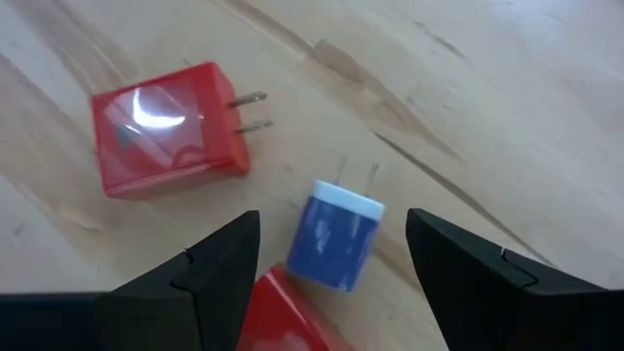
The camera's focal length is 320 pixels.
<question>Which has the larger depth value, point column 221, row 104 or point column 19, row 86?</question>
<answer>point column 19, row 86</answer>
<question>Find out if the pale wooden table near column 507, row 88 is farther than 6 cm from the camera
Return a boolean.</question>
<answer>true</answer>
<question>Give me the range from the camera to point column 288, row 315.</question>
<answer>12.3 cm</answer>
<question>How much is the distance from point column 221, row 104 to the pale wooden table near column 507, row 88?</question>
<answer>12.9 cm</answer>
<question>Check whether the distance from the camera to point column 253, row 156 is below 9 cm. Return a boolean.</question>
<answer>false</answer>
